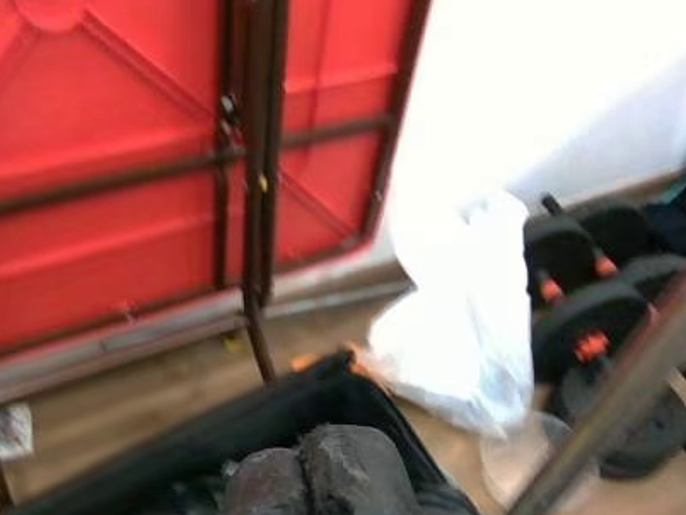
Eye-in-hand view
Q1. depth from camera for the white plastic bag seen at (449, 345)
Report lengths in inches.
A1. 39.3

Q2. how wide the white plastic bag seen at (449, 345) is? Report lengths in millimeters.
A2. 210

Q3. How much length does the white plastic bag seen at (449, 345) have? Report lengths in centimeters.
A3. 30.4

